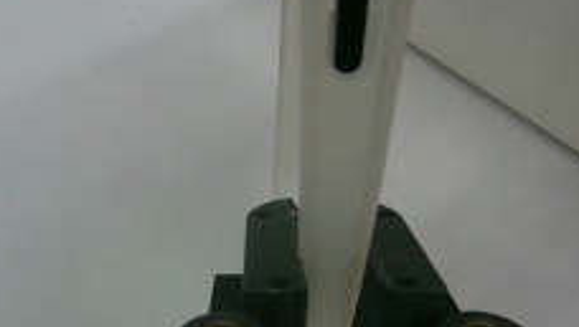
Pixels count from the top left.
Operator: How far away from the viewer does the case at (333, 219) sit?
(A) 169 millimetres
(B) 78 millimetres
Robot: B
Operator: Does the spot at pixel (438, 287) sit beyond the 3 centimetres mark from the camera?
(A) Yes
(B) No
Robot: A
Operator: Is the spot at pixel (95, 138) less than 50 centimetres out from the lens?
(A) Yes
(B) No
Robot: A
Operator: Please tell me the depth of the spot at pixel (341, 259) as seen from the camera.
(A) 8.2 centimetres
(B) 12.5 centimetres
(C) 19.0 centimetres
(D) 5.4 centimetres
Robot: A
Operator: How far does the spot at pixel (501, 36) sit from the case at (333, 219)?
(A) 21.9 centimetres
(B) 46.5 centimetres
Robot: A
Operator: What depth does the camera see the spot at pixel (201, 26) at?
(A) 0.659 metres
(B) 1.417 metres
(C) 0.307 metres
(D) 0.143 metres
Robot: C
